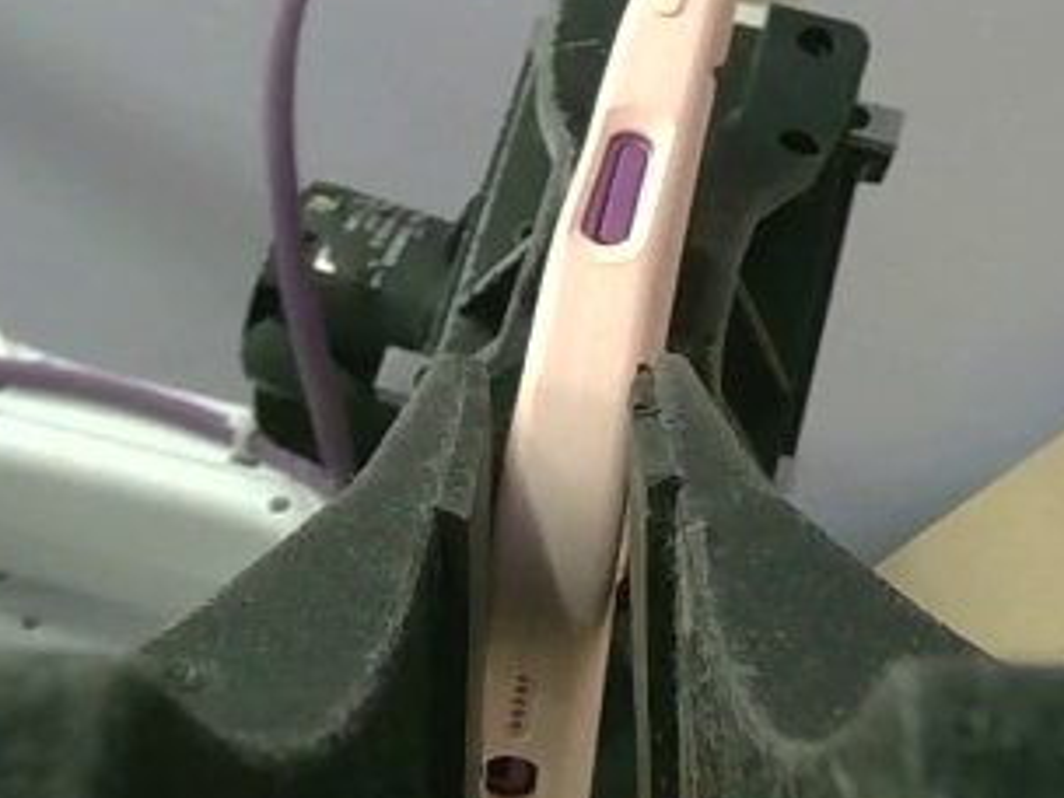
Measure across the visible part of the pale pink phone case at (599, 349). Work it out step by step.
True size ≈ 1.3 cm
Opposite edges: (530, 336), (653, 360)
Size in the image = √((653 - 530)² + (360 - 336)²) = 125 px
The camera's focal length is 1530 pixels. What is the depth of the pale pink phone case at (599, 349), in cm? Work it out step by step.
Distance from the camera = focal length · true size / size in the image = 1530 · 1.3 / 125 = 15.9 cm
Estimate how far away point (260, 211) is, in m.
0.72
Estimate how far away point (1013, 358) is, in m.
0.71
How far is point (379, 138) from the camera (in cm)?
70.2
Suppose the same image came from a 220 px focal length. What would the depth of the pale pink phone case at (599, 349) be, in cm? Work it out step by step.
Distance from the camera = focal length · true size / size in the image = 220 · 1.3 / 125 = 2.3 cm
